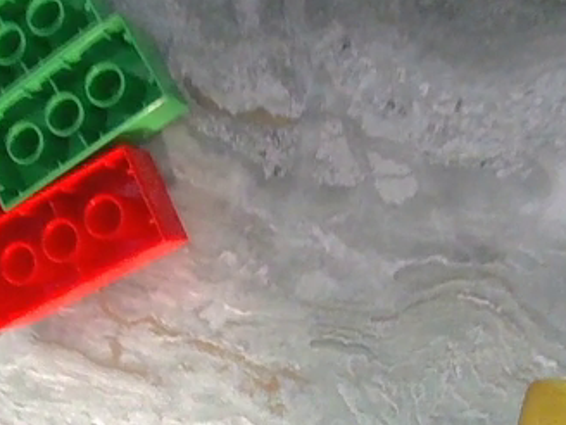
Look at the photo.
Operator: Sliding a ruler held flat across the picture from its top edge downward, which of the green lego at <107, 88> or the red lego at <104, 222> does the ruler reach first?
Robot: The green lego
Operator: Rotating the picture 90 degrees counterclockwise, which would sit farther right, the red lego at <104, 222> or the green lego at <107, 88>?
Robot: The red lego
